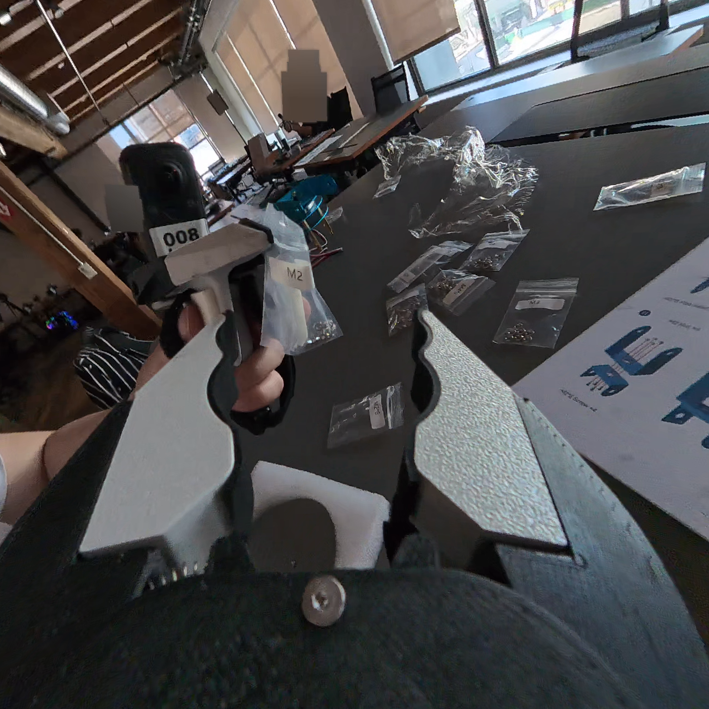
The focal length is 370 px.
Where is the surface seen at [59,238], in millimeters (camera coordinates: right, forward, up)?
(-2440, 2842, 969)

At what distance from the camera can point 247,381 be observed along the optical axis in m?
0.214

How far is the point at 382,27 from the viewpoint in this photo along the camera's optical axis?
423.3 centimetres

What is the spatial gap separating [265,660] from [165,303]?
19.9 cm

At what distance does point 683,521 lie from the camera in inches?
6.05

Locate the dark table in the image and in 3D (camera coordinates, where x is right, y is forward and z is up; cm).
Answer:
(603,208), at (20.1, 31.3, 12.1)

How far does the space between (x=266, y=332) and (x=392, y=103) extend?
3.603 m

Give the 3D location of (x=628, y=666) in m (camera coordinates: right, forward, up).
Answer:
(0.035, 0.051, -0.040)

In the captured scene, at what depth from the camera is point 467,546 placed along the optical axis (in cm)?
6.7

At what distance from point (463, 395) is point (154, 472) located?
71 millimetres

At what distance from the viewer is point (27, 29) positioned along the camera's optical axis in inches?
142.68

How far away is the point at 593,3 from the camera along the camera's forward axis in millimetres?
2002

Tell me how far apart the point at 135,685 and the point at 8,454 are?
0.425 m

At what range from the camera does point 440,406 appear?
90mm

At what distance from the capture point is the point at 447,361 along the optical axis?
105mm
